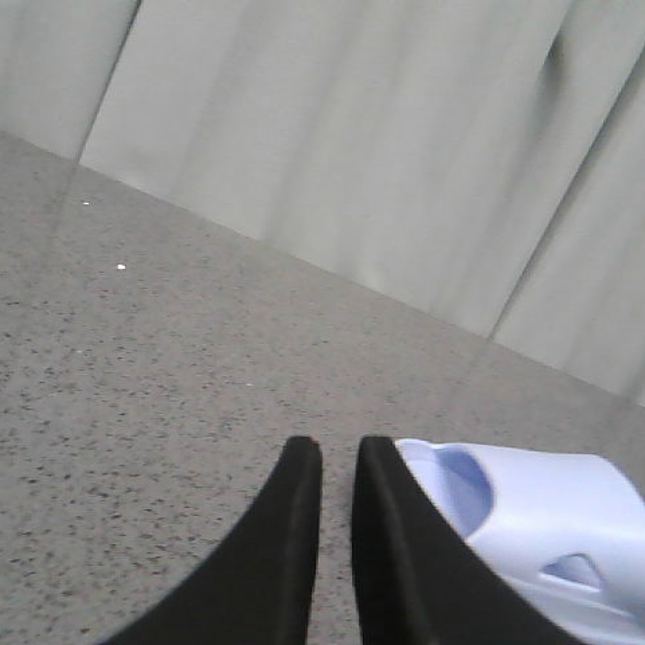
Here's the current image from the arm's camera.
1. How deep is the slipper at pixel (556, 526) relative to the fingertips, in the gripper's pointing direction? Answer in centimetres.
~13.7 cm
2. Please report the up or down distance, in the wrist camera image, between the gripper's pointing line and the slipper at pixel (556, 526). Answer in centimetres.
12.3 cm down
3. Is the slipper at pixel (556, 526) leftward or rightward of the gripper?
Right
